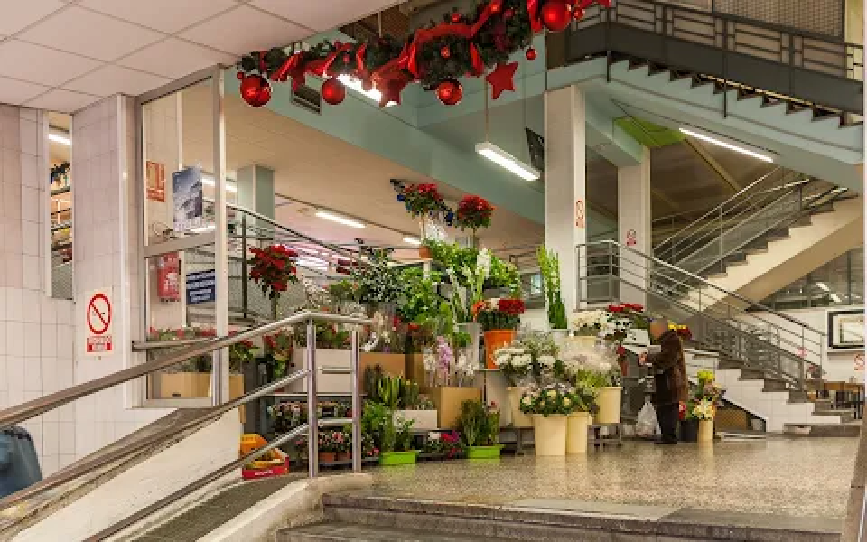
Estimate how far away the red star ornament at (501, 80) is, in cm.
479.7
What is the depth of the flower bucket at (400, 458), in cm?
672.3
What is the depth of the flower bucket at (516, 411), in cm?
779.3
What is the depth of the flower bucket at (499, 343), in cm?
810.2
